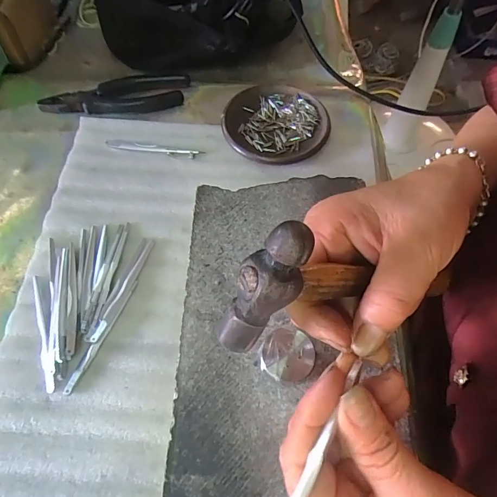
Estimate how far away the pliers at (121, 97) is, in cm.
42.2
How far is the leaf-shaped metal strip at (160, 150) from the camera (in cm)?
39.5
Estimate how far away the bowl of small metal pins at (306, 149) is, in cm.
40.5
